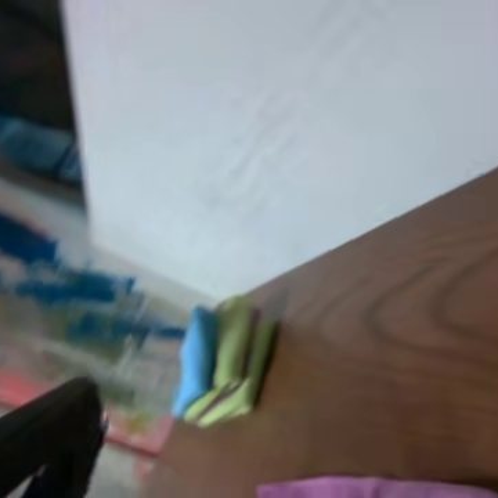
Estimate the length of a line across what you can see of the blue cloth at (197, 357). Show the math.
Physical size ≈ 12.5 cm
Endpoints: (191, 403), (204, 309)
Apparent size = √((204 − 191)² + (403 − 309)²) = 95 px
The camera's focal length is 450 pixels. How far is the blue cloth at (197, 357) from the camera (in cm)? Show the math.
Distance = focal length × physical size / apparent size = 450 × 12.5 / 95 = 59.2 cm
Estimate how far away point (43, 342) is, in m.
1.125
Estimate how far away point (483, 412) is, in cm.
23.6
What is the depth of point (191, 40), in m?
0.407
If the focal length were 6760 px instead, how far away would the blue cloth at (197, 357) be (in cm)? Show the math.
Distance = focal length × physical size / apparent size = 6760 × 12.5 / 95 = 889.5 cm
